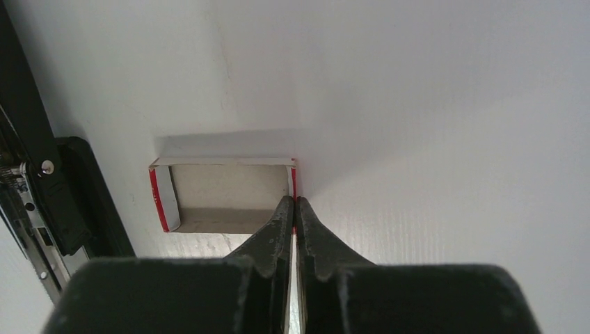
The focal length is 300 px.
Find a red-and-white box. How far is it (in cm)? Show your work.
Location: (218, 194)
Opposite edges: (153, 195), (295, 196)
Apparent size = √((295 − 153)² + (196 − 195)²) = 142 px
True size ≈ 6.9 cm
Distance = focal length × true size / apparent size = 300 × 6.9 / 142 = 14.6 cm
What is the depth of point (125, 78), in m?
0.13
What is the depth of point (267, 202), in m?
0.15
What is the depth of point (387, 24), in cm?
12.0
